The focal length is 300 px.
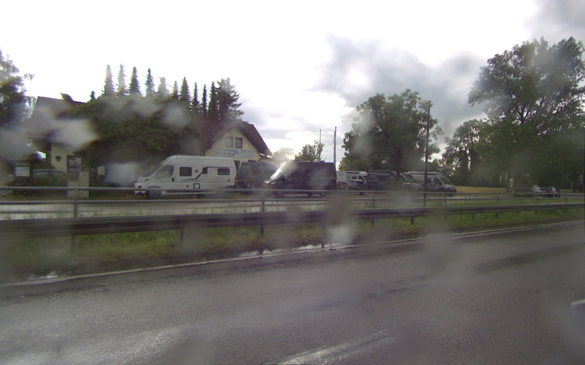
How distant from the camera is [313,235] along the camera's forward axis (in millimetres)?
7979

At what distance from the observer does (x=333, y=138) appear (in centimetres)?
3019

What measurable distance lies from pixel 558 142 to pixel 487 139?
56.8 ft

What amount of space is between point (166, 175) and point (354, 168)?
3130cm

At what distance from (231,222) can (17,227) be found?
3907mm

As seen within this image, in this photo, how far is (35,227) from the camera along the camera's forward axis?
5263 millimetres

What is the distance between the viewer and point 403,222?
10837 mm

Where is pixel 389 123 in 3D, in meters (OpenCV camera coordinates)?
(8.83, -5.51, 27.85)

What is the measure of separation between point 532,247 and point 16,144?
63841 millimetres

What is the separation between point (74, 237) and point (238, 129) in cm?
2826

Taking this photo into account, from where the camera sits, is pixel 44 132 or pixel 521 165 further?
pixel 521 165

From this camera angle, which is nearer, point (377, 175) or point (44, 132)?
point (44, 132)

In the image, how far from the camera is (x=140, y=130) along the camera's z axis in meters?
19.3

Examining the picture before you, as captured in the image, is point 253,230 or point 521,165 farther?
point 521,165

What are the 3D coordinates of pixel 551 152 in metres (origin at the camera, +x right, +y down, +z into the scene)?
(44.49, -5.41, 52.09)

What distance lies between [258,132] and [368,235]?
31.3m

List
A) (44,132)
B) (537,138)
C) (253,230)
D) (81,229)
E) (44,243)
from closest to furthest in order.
(81,229)
(44,243)
(253,230)
(44,132)
(537,138)

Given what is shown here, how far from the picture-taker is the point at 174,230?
7.65 metres

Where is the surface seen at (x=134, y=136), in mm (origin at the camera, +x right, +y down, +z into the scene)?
(-10229, -2974, 19166)

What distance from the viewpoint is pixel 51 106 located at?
27511 millimetres

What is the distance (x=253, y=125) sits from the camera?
39462 mm

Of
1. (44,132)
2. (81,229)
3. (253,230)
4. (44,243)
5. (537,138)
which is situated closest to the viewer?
(81,229)

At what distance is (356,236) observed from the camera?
8.42 m
